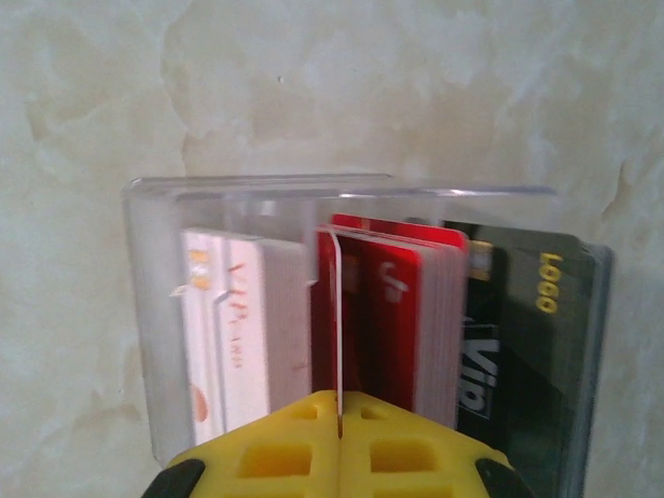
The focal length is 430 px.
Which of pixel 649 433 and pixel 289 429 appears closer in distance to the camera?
pixel 289 429

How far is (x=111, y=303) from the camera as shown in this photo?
0.146 m

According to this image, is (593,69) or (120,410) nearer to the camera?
(120,410)

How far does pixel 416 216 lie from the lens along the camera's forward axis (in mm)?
170

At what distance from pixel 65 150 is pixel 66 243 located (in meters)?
0.030

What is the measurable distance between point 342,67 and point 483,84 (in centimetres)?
6.0

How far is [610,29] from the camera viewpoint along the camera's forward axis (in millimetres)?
184

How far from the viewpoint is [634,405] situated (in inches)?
9.27

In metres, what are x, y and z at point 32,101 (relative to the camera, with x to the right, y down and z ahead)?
(-0.091, -0.045, 0.129)

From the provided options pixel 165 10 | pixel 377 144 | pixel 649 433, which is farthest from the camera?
pixel 649 433

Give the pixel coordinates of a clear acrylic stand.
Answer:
(151, 316)

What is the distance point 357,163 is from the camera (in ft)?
0.533

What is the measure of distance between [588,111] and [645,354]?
0.458ft

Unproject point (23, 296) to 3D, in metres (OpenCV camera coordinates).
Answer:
(-0.101, 0.016, 0.138)

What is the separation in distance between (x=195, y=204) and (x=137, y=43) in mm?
53

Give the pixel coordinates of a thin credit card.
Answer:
(339, 316)

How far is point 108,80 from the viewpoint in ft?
0.439

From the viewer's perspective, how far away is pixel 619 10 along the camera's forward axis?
184 mm

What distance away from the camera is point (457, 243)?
0.101m
